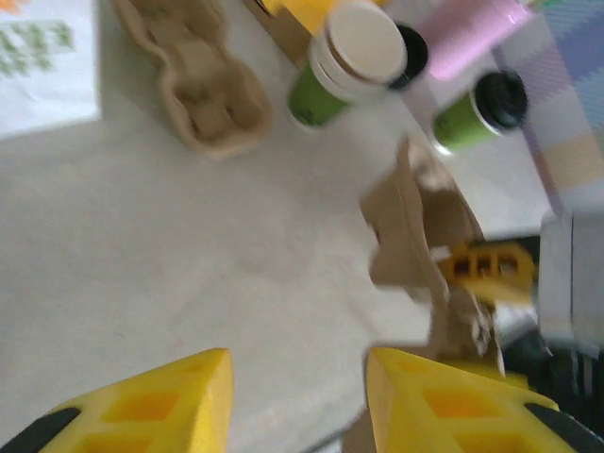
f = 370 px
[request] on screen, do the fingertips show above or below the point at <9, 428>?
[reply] above
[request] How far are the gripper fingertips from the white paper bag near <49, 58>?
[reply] approx. 11.9in
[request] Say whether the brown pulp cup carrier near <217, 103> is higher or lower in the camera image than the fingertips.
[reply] higher
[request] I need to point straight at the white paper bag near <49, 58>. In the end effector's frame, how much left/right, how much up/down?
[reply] 7.2in left / 2.6in up
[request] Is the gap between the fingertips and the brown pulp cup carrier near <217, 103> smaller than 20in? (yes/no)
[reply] yes
